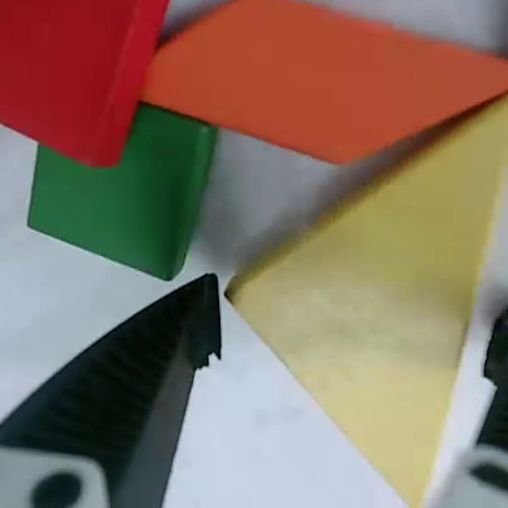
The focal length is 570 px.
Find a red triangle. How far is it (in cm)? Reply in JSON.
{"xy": [37, 32], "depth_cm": 10.1}
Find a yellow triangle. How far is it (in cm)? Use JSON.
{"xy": [362, 305], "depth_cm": 11.2}
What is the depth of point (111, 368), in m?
0.10
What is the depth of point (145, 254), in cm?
11.9
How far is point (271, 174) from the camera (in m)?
0.12
